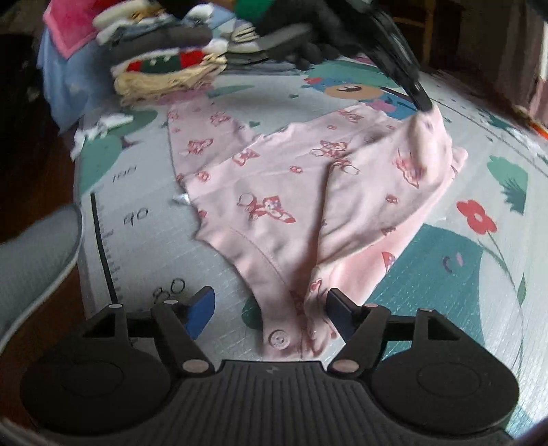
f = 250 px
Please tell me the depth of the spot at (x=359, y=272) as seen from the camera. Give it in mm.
170 millimetres

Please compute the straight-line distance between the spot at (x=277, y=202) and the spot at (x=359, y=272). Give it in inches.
4.0 inches

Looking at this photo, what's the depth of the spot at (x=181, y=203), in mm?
239 millimetres

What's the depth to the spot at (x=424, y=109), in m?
0.232 metres

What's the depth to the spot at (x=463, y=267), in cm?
18.2 centimetres

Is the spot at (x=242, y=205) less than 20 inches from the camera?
yes

